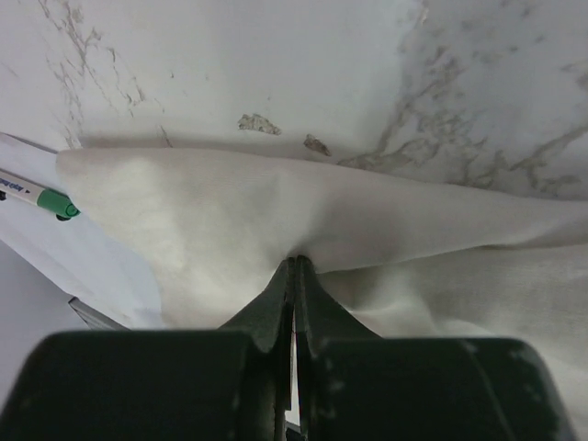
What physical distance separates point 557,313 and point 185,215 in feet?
0.452

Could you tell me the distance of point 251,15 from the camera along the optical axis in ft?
0.301

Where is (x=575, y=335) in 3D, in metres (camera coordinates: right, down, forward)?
(0.076, 0.032, 0.099)

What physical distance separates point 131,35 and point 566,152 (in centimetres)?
12.8

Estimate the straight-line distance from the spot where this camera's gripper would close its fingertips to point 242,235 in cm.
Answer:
2.6

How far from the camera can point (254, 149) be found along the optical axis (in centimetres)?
12.3

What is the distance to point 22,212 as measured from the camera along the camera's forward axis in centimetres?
31.5

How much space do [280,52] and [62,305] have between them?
1.842 feet

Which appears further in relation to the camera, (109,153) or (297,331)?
(109,153)

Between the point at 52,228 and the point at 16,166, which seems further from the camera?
the point at 52,228

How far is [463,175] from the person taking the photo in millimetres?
92

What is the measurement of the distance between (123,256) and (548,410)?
274 millimetres

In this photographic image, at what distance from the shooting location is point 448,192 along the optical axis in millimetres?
94

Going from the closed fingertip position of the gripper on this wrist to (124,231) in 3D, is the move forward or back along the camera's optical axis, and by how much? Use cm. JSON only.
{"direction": "forward", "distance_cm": 3.9}

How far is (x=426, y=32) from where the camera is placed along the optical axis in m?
0.075

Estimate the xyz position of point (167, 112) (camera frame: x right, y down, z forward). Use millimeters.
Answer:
(-49, -41, 133)

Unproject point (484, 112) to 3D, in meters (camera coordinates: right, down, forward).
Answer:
(0.041, -0.024, 0.079)

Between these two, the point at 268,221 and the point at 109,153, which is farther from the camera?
the point at 109,153

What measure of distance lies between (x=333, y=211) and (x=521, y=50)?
64 millimetres

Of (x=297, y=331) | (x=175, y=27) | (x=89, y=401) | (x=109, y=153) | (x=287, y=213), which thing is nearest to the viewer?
(x=89, y=401)

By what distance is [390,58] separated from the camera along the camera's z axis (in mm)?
82

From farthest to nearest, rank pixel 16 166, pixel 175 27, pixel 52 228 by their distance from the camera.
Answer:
1. pixel 52 228
2. pixel 16 166
3. pixel 175 27

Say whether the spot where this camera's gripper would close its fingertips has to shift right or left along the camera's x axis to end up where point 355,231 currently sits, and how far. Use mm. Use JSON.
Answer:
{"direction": "right", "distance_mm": 20}

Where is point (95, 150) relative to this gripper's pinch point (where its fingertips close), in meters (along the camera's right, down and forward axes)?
(-0.093, -0.052, 0.017)

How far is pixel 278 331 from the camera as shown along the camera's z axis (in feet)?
0.254

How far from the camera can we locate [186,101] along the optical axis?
0.124m

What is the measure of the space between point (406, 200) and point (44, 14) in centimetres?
14.6
